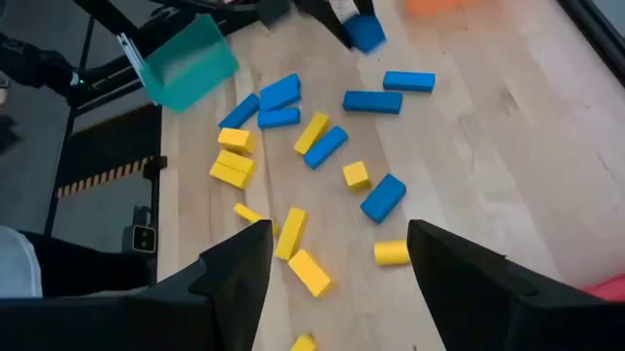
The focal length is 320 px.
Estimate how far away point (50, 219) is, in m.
2.025
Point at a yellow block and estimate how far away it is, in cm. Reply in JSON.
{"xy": [315, 130], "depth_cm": 50.7}
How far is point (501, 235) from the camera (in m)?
0.380
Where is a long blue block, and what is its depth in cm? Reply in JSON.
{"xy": [363, 101], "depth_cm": 49.8}
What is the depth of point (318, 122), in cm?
51.1
